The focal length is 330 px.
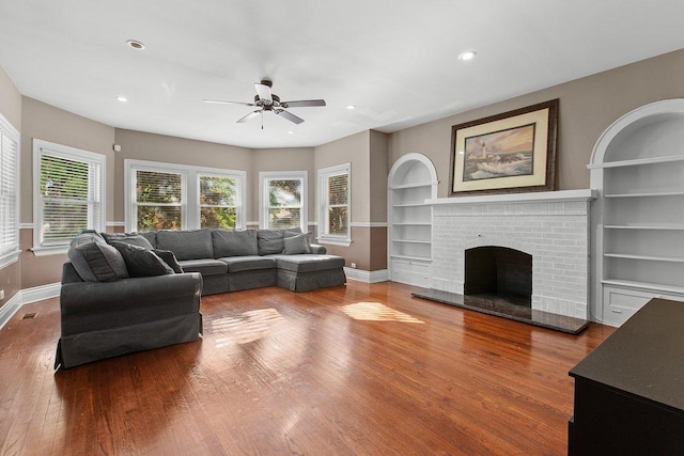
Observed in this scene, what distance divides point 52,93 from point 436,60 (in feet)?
16.0

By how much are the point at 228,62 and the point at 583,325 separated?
4673 mm

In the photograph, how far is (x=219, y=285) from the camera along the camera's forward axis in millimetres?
5078

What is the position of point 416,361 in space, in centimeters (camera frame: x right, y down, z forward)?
(61, 110, 269)

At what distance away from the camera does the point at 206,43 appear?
3055 millimetres

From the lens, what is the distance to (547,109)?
4.13m

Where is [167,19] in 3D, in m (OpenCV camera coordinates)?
(-1.45, -1.73, 2.70)

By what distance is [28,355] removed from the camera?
2783 mm

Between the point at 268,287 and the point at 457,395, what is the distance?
155 inches

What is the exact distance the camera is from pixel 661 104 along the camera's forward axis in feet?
10.9

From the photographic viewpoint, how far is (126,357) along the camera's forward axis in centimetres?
275

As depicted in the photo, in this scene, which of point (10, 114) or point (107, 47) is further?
point (10, 114)

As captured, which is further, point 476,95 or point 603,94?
point 476,95

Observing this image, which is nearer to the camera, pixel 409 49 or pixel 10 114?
pixel 409 49

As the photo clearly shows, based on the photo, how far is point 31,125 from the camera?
14.7ft

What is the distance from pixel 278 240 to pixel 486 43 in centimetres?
463

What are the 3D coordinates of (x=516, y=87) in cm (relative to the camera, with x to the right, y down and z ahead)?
(221, -178, 411)

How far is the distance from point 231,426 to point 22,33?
150 inches

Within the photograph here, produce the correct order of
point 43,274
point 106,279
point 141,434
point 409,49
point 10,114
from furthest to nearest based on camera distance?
point 43,274 > point 10,114 > point 409,49 > point 106,279 > point 141,434

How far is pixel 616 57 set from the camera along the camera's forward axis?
11.0 feet

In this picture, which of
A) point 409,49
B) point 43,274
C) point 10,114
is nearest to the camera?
point 409,49

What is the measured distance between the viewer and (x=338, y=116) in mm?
5270

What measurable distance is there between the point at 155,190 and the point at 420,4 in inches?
224
